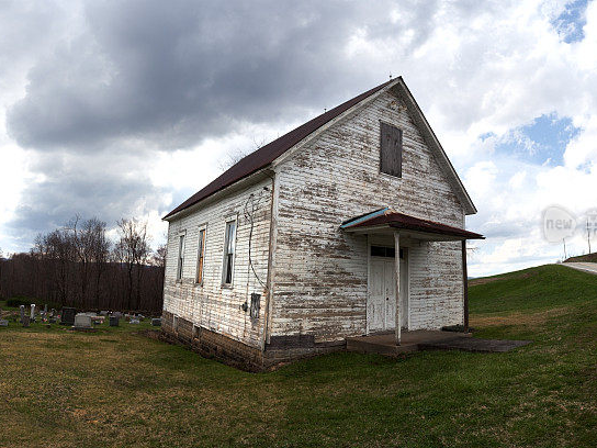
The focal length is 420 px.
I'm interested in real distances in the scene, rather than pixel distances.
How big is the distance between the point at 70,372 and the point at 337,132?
9.21 metres

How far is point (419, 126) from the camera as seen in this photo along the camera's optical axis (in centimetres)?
1418

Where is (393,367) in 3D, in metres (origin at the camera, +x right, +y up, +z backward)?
(2.10, -3.14, -9.08)

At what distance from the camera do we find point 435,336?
1147 centimetres

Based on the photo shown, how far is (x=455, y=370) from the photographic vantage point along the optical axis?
25.8 ft

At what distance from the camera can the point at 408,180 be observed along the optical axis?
13.7m

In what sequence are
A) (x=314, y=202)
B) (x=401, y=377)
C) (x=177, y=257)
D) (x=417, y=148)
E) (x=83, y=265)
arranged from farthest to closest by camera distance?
1. (x=83, y=265)
2. (x=177, y=257)
3. (x=417, y=148)
4. (x=314, y=202)
5. (x=401, y=377)

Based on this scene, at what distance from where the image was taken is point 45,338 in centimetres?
1731

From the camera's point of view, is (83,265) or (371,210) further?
(83,265)

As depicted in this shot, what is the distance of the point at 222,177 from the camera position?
74.2 ft

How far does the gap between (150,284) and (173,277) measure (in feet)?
107

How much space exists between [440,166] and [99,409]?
12140 millimetres

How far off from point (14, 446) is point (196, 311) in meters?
9.90

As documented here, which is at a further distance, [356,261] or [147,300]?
[147,300]

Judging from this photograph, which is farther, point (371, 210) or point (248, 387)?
point (371, 210)

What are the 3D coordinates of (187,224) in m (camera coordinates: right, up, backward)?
(-4.70, -0.01, -18.81)

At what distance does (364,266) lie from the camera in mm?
12119

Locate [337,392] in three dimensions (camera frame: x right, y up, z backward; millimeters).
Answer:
(787, -3309, -8257)

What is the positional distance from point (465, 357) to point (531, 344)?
6.47 feet

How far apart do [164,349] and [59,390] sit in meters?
7.05

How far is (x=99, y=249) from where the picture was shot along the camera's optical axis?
49.9 metres

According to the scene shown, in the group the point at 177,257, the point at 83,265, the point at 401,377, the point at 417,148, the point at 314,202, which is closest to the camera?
the point at 401,377

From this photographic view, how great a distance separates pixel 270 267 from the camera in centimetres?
1085
